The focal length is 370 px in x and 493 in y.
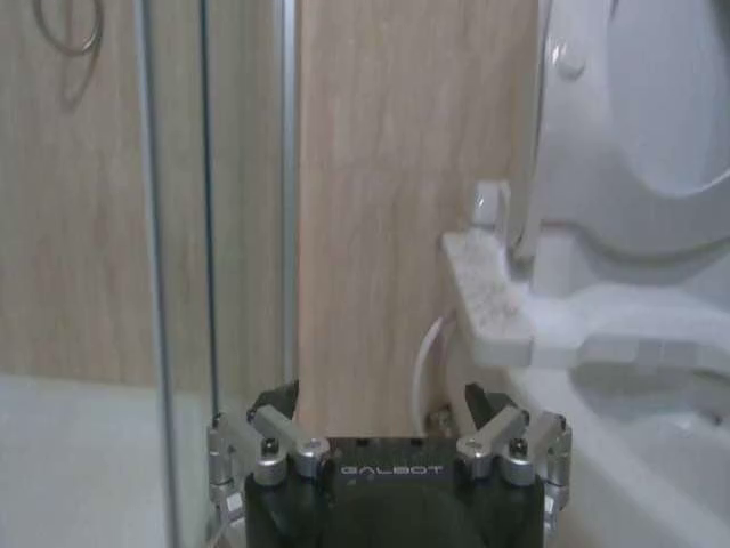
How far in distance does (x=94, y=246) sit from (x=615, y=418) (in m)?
1.14

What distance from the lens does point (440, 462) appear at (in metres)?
0.13

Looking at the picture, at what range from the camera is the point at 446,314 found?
0.68 metres

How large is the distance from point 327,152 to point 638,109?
59.4 cm

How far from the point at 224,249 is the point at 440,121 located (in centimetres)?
52.5

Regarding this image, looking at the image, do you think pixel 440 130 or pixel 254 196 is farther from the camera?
pixel 440 130

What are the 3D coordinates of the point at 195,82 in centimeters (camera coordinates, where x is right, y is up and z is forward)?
(-23.0, 19.4, 49.5)

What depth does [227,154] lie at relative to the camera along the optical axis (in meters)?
0.58

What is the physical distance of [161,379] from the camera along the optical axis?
440 millimetres

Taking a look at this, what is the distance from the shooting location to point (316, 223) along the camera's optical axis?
2.932ft

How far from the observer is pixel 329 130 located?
0.86m

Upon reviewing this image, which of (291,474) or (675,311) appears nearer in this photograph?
(291,474)

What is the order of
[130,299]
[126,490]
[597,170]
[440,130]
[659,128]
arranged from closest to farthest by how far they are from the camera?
1. [597,170]
2. [659,128]
3. [126,490]
4. [440,130]
5. [130,299]

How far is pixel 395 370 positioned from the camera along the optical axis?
0.93 metres

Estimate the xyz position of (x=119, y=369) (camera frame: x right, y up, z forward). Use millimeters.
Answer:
(-644, -181, 957)

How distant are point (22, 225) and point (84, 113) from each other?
267 mm

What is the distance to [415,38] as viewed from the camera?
82.3 centimetres
